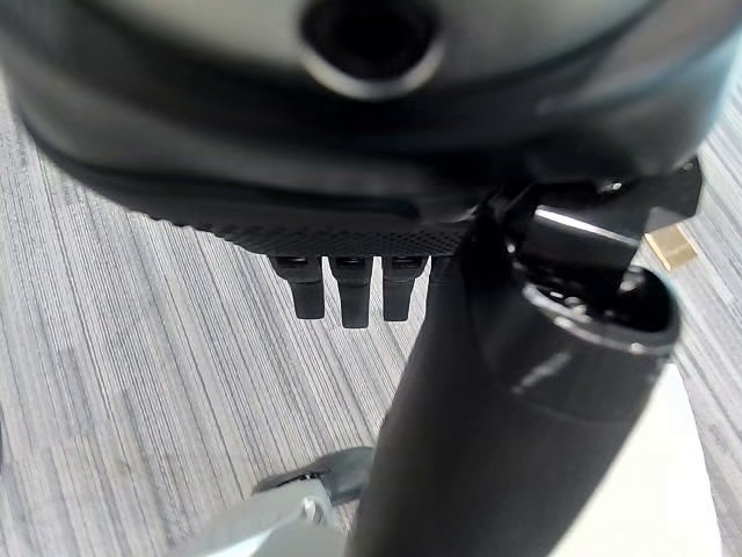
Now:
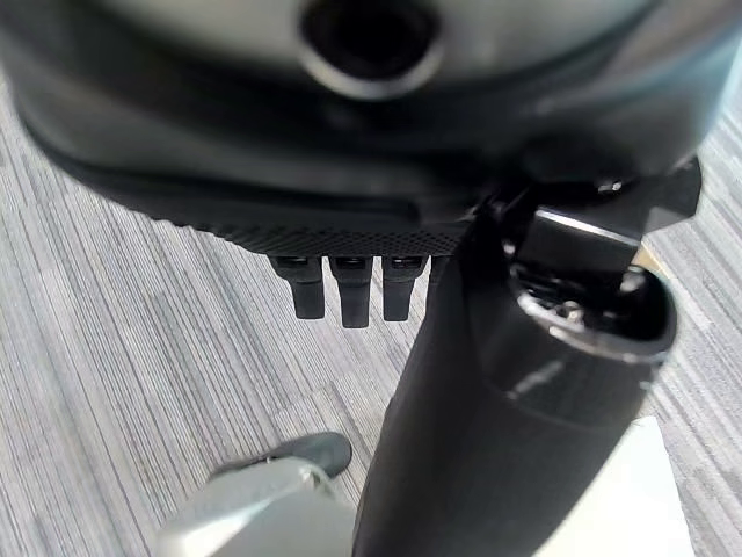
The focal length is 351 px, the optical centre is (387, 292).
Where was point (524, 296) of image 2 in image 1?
moved
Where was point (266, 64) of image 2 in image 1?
on the gripper
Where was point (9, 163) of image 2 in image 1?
hidden
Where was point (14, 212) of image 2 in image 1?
hidden
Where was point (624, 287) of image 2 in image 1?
on the gripper
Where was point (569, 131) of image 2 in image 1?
on the gripper
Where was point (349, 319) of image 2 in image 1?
on the gripper
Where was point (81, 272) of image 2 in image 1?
hidden
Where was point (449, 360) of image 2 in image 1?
on the gripper
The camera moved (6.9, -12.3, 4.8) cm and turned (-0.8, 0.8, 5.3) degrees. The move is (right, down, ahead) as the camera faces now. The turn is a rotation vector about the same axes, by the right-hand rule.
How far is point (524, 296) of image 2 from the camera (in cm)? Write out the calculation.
Match in image 1: it moved, so can't triangulate
Depth: about 6.0 cm
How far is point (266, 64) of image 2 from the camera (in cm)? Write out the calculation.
Match in image 1: it moves with the camera, so can't triangulate
Depth: about 4.5 cm
